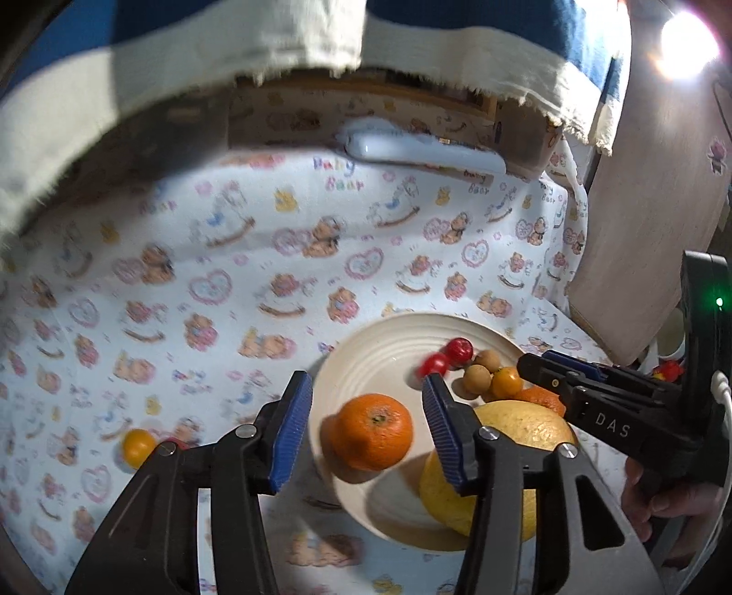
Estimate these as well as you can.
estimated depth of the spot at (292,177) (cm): 16.8
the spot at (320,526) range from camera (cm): 13.0
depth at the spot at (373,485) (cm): 15.1
